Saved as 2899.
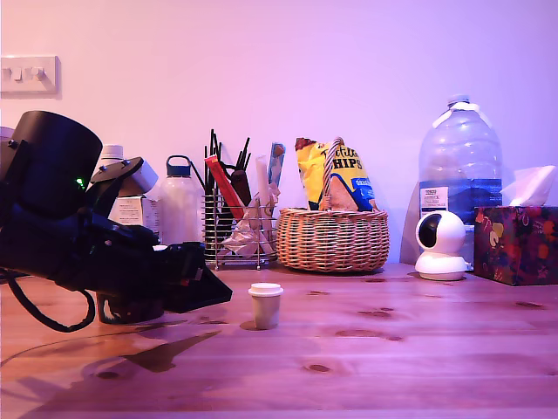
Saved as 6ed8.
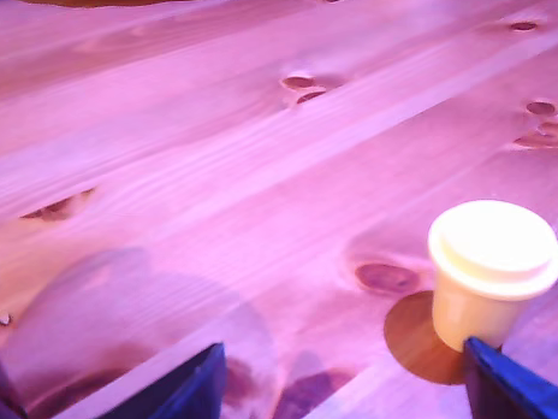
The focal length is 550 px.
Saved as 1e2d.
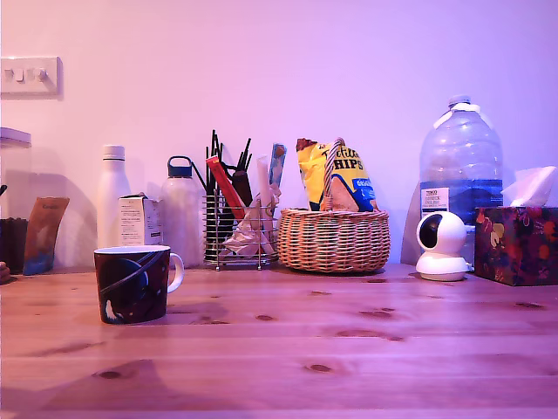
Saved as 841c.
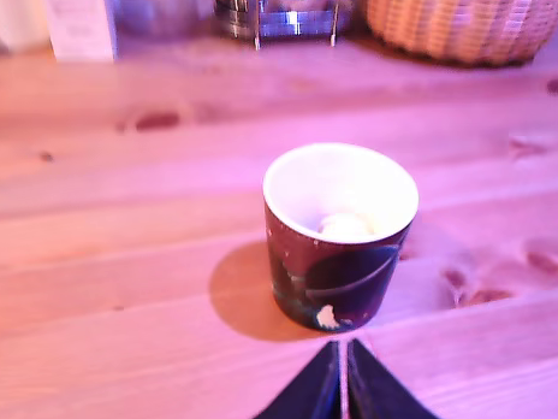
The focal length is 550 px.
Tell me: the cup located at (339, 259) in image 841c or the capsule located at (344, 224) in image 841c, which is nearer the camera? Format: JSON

{"result": "cup"}

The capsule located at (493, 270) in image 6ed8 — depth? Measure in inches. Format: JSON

{"result_in": 5.6}

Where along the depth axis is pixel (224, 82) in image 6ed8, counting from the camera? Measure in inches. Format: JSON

{"result_in": 12.0}

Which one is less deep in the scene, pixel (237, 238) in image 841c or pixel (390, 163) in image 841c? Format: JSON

{"result": "pixel (390, 163) in image 841c"}

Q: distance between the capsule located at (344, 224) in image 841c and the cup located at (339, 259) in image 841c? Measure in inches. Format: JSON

{"result_in": 2.6}

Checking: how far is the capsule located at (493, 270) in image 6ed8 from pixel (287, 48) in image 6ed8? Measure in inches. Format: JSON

{"result_in": 9.0}

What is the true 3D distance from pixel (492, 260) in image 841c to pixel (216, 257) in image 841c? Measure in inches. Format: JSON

{"result_in": 7.3}

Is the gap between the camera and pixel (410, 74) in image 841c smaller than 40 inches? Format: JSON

{"result": true}

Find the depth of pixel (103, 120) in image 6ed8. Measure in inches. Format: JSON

{"result_in": 10.9}

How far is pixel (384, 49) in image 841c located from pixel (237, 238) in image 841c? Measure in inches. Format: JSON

{"result_in": 13.2}

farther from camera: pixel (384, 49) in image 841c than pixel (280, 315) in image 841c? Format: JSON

{"result": true}

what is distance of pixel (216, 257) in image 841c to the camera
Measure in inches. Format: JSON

{"result_in": 13.9}

